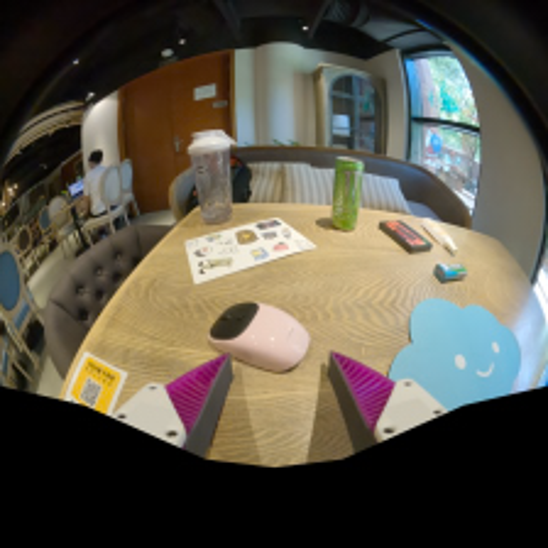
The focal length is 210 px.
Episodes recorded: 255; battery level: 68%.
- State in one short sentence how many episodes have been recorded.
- 255 episodes have been recorded.
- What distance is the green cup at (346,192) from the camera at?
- The depth is 38.2 cm.
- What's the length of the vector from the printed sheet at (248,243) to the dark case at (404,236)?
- About 32.3 cm apart.
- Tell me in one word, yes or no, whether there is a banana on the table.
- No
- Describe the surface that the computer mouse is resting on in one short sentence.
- It is resting on a light brown wooden table.
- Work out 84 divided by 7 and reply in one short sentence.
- 84 divided by 7 is 12.
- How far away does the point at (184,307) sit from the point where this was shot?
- Roughly 26.9 cm.
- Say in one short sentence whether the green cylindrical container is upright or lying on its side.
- The green container is standing upright.
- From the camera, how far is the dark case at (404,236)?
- Roughly 38.4 cm.
